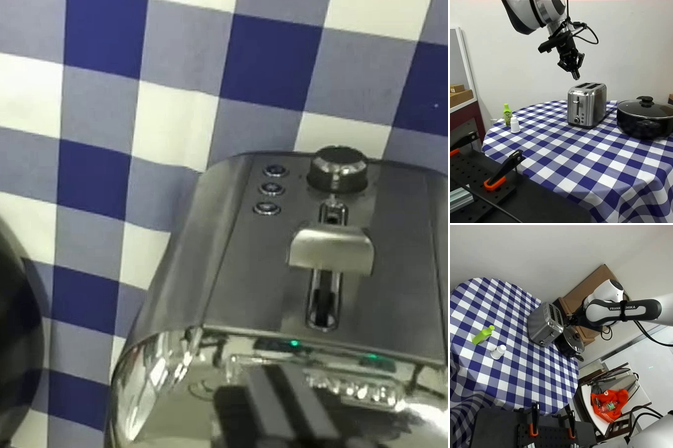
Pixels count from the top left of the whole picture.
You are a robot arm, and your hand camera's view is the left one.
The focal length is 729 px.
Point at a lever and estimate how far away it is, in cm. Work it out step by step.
Location: (330, 248)
Edges: (290, 244), (373, 252)
Size in pixels = sqrt((373 - 290)**2 + (252 - 244)**2) = 83 px
Actual size ~ 2.8 cm
Distance from the camera = focal length * actual size / size in pixels = 729 * 2.8 / 83 = 24.6 cm
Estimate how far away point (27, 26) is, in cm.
39.1
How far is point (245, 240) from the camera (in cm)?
30.5
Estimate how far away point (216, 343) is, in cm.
25.4
